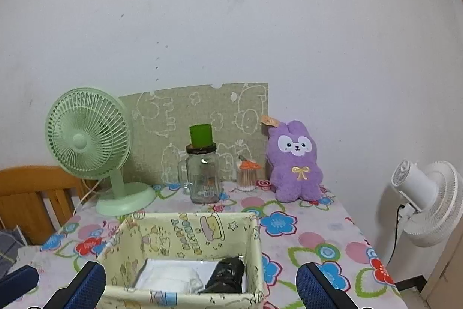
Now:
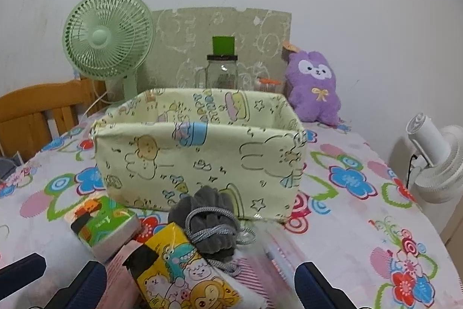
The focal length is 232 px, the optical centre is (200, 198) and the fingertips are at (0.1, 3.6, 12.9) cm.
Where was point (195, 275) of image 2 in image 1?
out of view
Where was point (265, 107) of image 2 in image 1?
[239, 226]
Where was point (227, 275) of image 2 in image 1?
out of view
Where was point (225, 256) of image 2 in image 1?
out of view
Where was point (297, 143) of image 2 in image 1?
[253, 303]
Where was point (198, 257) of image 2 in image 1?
out of view
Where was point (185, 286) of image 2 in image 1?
out of view
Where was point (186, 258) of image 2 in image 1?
out of view
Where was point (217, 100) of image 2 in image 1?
[193, 224]
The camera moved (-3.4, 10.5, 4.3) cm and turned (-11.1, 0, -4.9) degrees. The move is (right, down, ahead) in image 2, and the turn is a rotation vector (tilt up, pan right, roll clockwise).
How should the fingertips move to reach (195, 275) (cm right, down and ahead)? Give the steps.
Same point in image 1: out of view, so can't triangulate
Estimated depth ≈ 13.3 cm
Right of the camera ≈ -0.3 cm
Down from the camera ≈ 4.6 cm
From the fingertips = (right, down, depth) - fingertips = (-0.3, 4.6, 13.3) - (0.1, 3.6, 12.9) = (-0.4, 1.0, 0.4) cm
Between the fingers? maybe
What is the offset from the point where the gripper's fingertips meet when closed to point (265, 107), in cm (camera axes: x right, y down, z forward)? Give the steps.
Same point in image 1: (239, 226)
Lens distortion: too large to triangulate
Estimated depth ≈ 28.9 cm
Right of the camera ≈ 8.9 cm
Down from the camera ≈ -12.4 cm
From the fingertips = (right, down, depth) - fingertips = (8.9, -12.4, 28.9) - (0.1, 3.6, 12.9) = (8.8, -16.0, 16.0) cm
Between the fingers? no
